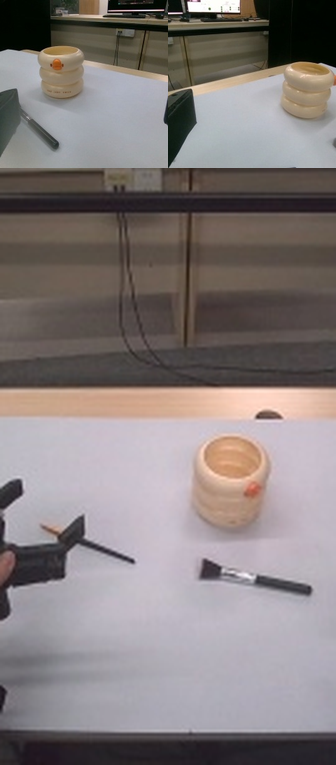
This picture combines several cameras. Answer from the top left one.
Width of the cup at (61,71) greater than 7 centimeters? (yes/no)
Yes

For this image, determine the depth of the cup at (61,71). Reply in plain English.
It's 30.6 centimeters away.

